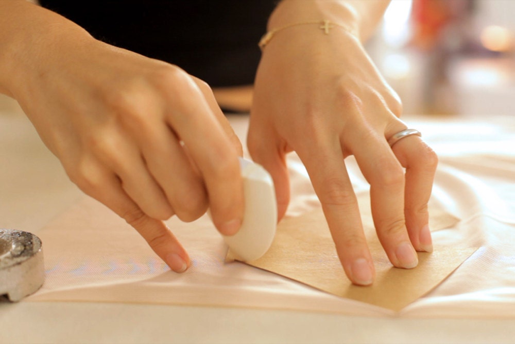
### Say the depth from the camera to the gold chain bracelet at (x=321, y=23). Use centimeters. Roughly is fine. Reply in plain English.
The gold chain bracelet at (x=321, y=23) sits 48 cm from the camera.

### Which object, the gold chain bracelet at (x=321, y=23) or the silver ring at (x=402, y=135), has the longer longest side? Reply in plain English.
Judging true size, the larger of the gold chain bracelet at (x=321, y=23) and the silver ring at (x=402, y=135) is the gold chain bracelet.

